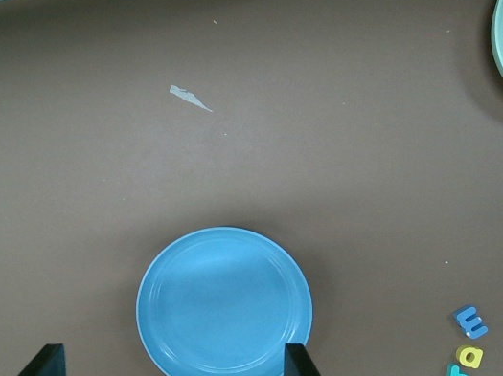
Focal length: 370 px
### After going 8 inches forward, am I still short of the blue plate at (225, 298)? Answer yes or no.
yes

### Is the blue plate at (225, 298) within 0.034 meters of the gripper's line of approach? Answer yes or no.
no

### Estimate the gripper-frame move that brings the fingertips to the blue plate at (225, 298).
right 1.6 inches, down 2.5 inches, forward 10.5 inches

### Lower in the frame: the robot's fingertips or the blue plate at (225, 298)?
the robot's fingertips

